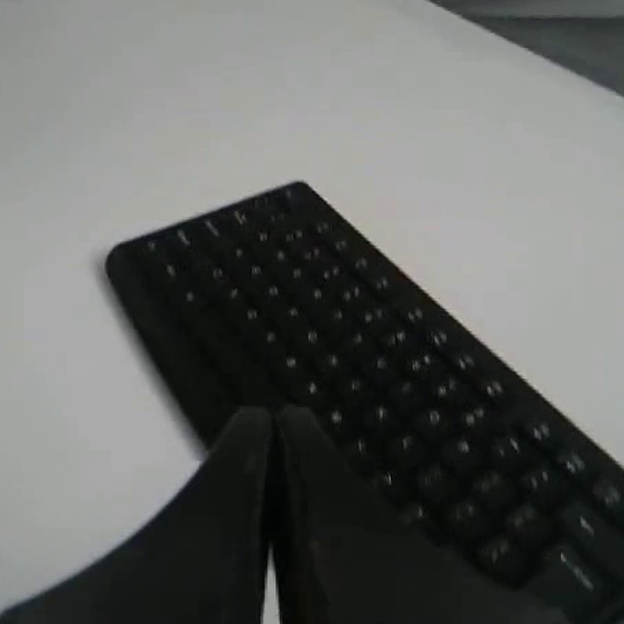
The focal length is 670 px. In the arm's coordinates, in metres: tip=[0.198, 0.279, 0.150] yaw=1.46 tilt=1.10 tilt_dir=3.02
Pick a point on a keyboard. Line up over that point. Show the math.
Keyboard: at (259, 302)
Where the gripper would land: below the picture
Offset right in the picture ≈ 0.005 m
Offset up in the picture ≈ 0.186 m
Picture right, in the arm's axes = (cos(yaw), sin(yaw)) = (cos(1.46), sin(1.46)) = (0.111, 0.994)
Picture up, in the arm's axes = (-sin(yaw), cos(yaw)) = (-0.994, 0.111)
Move = offset right × picture right + offset up × picture up = 0.005 × (0.111, 0.994) + 0.186 × (-0.994, 0.111) = (-0.184, 0.026) m
Target = tip + move = (0.198, 0.279) + (-0.184, 0.026) = (0.014, 0.305) m
Length of the move = √((-0.184)² + 0.026²) = 0.186 m
Lined up to begin with (within 0.02 m)? 0.186 ≥ 0.02, so no
